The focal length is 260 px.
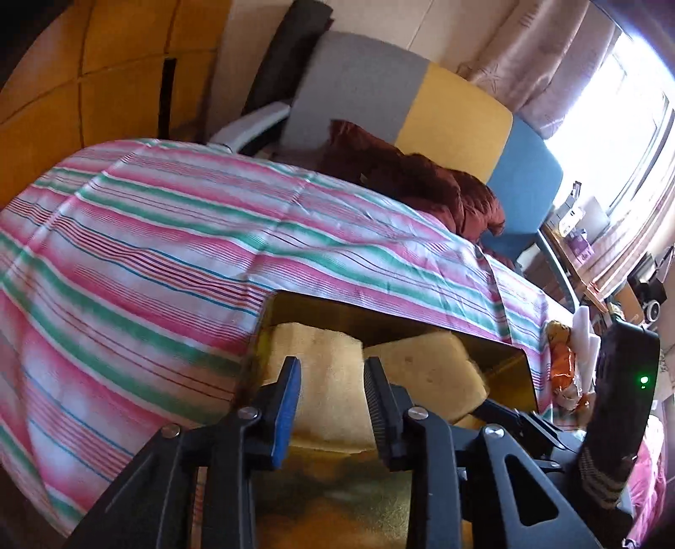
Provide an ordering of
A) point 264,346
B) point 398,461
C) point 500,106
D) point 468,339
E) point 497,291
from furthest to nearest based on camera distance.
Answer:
point 500,106 > point 497,291 > point 468,339 > point 264,346 > point 398,461

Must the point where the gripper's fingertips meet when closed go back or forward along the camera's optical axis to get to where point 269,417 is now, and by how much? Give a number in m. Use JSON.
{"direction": "back", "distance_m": 0.052}

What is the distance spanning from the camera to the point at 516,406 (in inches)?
8.04

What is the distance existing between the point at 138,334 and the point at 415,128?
0.903 meters

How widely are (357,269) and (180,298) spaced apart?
18.1 cm

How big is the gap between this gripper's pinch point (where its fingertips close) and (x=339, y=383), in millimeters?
16

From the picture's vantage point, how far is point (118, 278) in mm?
186

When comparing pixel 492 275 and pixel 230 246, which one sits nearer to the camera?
pixel 230 246

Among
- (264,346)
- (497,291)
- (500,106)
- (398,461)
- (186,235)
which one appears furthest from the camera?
(500,106)

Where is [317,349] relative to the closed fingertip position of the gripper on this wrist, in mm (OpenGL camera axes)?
(-8, 3, -19)

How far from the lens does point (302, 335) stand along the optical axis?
15.4cm

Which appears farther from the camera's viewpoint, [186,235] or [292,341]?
[186,235]

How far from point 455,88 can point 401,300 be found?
0.843 metres

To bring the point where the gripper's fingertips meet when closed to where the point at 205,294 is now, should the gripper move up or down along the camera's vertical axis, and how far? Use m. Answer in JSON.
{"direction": "up", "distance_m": 0.035}

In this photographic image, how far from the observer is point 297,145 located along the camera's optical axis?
2.573 ft

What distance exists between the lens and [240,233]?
0.261 meters

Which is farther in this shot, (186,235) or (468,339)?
(186,235)

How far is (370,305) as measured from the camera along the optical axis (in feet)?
0.849

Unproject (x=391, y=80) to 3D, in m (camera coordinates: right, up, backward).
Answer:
(0.194, 0.697, -0.612)

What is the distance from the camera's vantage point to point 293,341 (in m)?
0.149

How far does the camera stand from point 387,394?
0.302 ft

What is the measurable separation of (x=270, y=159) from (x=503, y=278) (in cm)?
78.9

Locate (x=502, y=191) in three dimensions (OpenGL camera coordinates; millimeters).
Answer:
(650, 395, -774)

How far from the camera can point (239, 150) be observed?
0.481m

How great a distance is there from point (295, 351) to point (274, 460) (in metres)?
0.082

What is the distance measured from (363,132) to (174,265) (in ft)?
2.440

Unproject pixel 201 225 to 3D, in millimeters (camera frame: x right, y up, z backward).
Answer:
(-144, 77, -255)
